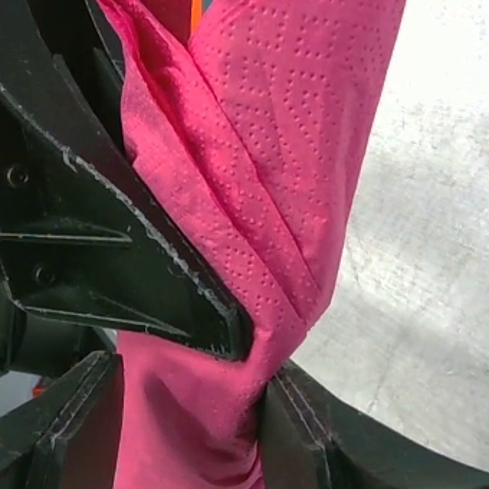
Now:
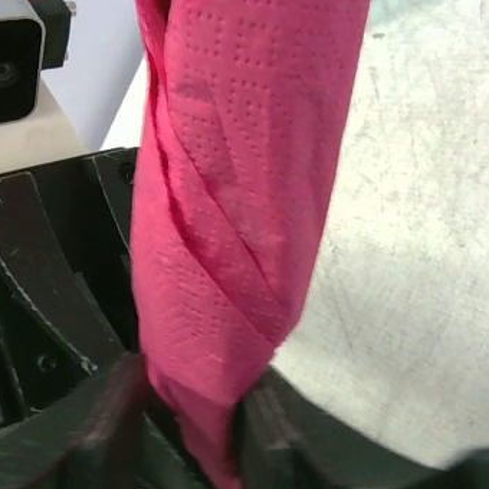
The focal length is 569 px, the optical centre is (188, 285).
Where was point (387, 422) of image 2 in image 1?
[392, 364]
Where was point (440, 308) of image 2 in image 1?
[462, 241]
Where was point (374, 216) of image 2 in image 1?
[393, 132]
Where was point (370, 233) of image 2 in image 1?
[387, 152]
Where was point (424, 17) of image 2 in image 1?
out of view
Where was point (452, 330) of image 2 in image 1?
[473, 266]
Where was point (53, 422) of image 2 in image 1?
on the gripper
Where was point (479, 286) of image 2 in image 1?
out of view
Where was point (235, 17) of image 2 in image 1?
moved
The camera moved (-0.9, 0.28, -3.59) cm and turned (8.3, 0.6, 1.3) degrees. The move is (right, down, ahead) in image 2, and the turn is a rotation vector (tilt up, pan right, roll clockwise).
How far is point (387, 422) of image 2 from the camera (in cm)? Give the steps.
Match in image 1: (392, 364)
Lens distortion: small
Without the rotation = (392, 364) rotated by (-8.3, -0.6, -1.3) degrees = (394, 445)
Shift in y = 445 - 422 = 23 px
Pixels from centre = 445 - 285 = 160 px
Depth = (focal length × move down - pixels from centre × move ahead) / shift = (569 × 0.28 - 160 × (-3.59)) / 23 = (159.32 - (-574.4)) / 23 = 733.72 / 23 = 31.9 cm
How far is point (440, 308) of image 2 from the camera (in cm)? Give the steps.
Match in image 1: (462, 241)
Lens distortion: small
Without the rotation = (462, 241) rotated by (-8.3, -0.6, -1.3) degrees = (454, 317)
Shift in x = 454 - 440 = 14 px
Pixels from centre = 454 - 188 = 266 px
Depth = (focal length × move right - pixels from centre × move ahead) / shift = (569 × (-0.9) - 266 × (-3.59)) / 14 = (-512.1 - (-954.94)) / 14 = 442.84 / 14 = 31.6 cm
